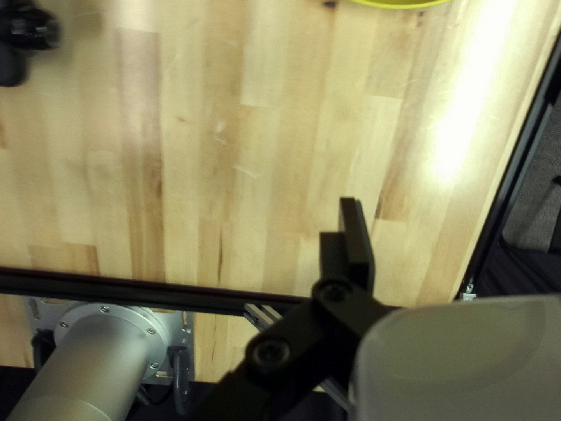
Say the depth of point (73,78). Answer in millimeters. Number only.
369
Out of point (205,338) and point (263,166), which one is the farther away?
point (205,338)
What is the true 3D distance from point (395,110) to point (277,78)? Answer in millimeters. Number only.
108
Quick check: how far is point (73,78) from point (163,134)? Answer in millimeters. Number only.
85
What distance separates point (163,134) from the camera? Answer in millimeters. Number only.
387
